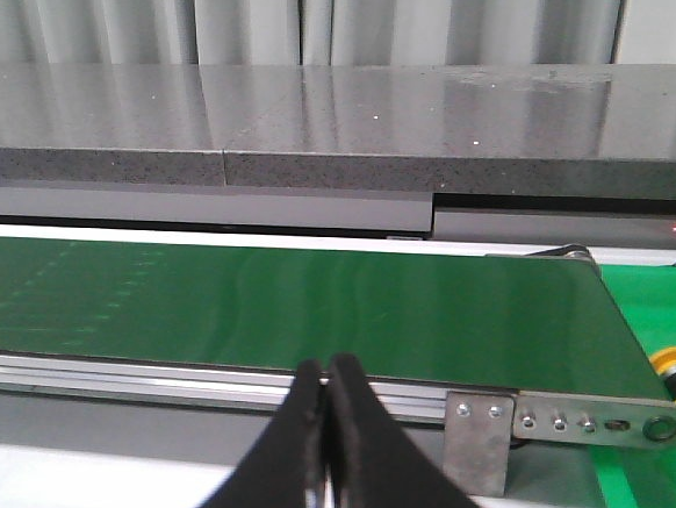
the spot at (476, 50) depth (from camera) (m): 1.178
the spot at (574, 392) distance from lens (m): 0.294
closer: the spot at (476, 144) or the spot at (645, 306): spot at (645, 306)
